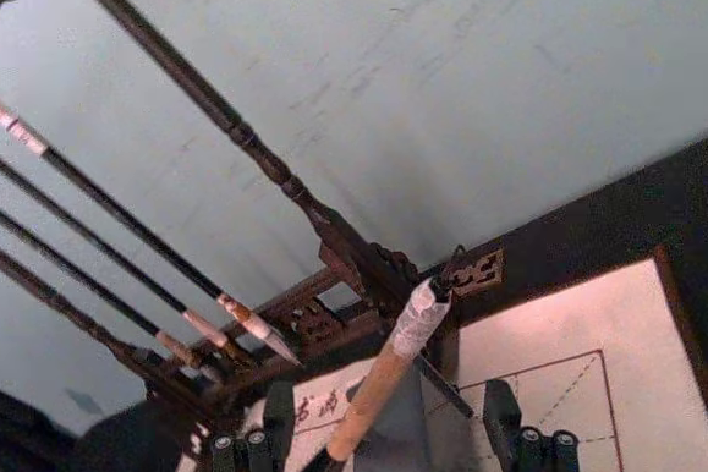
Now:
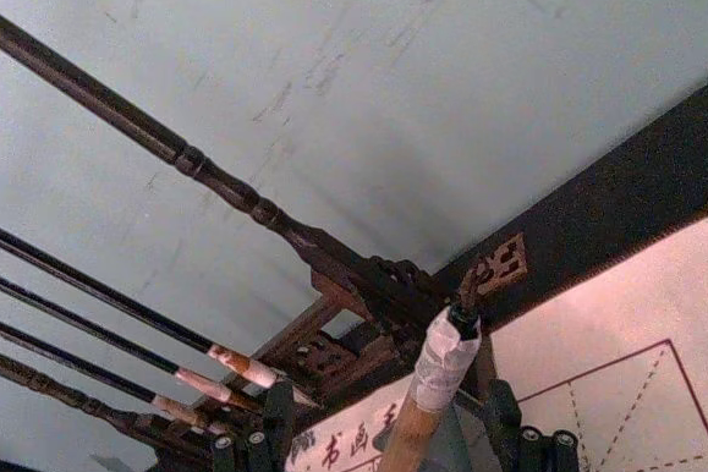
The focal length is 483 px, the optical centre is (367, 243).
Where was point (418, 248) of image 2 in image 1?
[411, 247]
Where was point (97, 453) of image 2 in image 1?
[73, 386]
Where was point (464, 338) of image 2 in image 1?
[438, 300]
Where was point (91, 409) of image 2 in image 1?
[97, 333]
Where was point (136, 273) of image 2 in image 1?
[153, 223]
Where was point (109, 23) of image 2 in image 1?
[185, 2]
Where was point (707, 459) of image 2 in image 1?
[606, 440]
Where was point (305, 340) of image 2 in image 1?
[301, 304]
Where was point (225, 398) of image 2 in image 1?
[221, 343]
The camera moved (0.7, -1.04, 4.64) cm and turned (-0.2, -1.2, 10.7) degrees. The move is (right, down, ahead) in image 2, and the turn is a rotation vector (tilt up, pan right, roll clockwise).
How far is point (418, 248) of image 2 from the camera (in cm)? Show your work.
Same point in image 1: (411, 247)
Lens distortion: small
With the camera's turn undone = (411, 247) rotated by (0.2, 1.2, -10.7) degrees = (421, 236)
Shift in y = 236 - 248 = -12 px
Pixels from centre = 236 - 243 = -7 px
Depth = (focal length * move down - pixels from centre * move ahead) / shift = (483 * (-1.04) - (-7) * 4.64) / (-12) = (-502.32 - (-32.48)) / (-12) = -469.84 / (-12) = 39.2 cm
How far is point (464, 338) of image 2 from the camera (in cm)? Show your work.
Same point in image 1: (438, 300)
Lens distortion: small
With the camera's turn undone = (438, 300) rotated by (0.2, 1.2, -10.7) degrees = (458, 283)
Shift in y = 283 - 338 = -55 px
Pixels from centre = 283 - 243 = 40 px
Depth = (focal length * move down - pixels from centre * move ahead) / shift = (483 * (-1.04) - 40 * 4.64) / (-55) = (-502.32 - 185.6) / (-55) = -687.92 / (-55) = 12.5 cm
